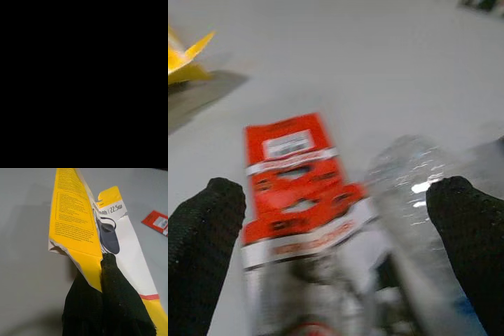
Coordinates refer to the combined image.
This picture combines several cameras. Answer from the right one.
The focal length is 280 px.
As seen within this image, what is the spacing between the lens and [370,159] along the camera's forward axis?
186 mm

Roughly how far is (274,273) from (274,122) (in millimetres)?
108

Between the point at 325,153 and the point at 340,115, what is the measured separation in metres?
0.05

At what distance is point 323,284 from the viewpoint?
0.13m

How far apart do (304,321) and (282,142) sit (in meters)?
0.11

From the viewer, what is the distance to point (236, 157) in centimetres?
17.1

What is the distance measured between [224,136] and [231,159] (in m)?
0.02

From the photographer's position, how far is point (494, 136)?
225 mm

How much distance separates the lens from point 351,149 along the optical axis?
0.19 metres

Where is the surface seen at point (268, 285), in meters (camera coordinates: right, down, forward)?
(-0.030, 0.052, 0.123)

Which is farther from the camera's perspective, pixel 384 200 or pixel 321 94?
pixel 321 94

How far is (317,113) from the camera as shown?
0.21 metres

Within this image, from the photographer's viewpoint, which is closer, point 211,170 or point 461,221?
point 461,221

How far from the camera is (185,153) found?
0.549ft

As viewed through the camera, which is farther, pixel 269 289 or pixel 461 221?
pixel 269 289

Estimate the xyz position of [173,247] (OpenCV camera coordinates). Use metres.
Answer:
(-0.035, 0.017, 0.059)

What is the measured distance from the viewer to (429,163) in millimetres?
191
